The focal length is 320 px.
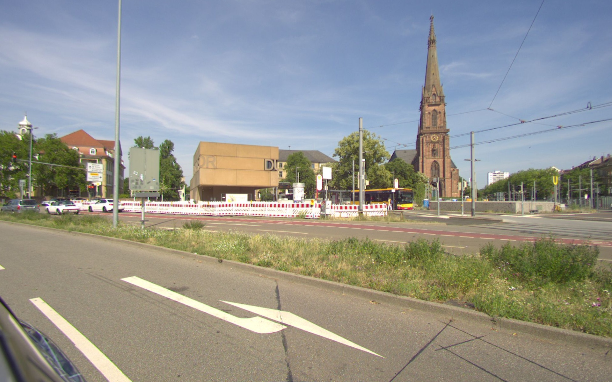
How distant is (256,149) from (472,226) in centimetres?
2527

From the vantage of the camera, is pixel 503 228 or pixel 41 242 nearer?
pixel 41 242

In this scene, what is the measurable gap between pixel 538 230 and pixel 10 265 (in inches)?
800

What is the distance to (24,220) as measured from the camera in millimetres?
19696

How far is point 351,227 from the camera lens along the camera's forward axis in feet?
53.8

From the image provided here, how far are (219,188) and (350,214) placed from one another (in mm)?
22363

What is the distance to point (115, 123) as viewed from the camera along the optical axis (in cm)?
1376

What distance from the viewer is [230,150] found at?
36270 mm

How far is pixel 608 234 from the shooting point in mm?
13750

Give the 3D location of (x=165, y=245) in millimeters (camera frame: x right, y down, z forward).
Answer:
(-3675, 1470, 8641)

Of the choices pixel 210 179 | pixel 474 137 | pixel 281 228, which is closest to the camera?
pixel 281 228

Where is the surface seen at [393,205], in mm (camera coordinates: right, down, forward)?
(10989, 1797, 37742)

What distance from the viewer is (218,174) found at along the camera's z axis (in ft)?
117

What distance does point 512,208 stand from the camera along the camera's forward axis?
36857mm

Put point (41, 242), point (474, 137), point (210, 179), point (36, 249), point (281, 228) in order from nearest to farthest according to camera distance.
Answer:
1. point (36, 249)
2. point (41, 242)
3. point (281, 228)
4. point (474, 137)
5. point (210, 179)

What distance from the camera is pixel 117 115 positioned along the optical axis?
1374 cm

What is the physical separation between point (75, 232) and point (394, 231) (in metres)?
13.5

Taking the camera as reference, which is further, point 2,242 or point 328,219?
point 328,219

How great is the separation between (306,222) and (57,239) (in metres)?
12.5

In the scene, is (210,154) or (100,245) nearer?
(100,245)

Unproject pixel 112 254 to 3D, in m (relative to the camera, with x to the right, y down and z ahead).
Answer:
(-4.87, 1.63, 8.20)

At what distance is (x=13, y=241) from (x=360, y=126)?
19535 millimetres

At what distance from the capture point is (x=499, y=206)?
3849cm
